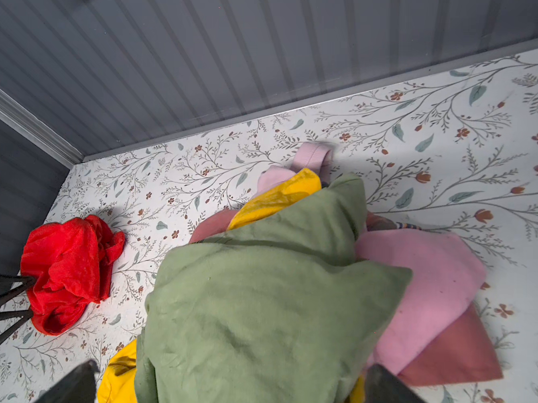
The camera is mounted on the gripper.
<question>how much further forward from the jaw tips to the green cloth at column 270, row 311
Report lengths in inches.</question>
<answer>I'd say 3.9 in.</answer>
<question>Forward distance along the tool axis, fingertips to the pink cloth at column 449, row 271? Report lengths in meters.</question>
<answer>Roughly 0.141 m.</answer>
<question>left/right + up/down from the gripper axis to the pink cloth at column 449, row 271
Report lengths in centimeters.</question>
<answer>Shift 20.5 cm right and 6.1 cm down.</answer>
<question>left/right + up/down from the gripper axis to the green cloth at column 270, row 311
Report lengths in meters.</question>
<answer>It's 0.033 m right and 0.066 m down.</answer>
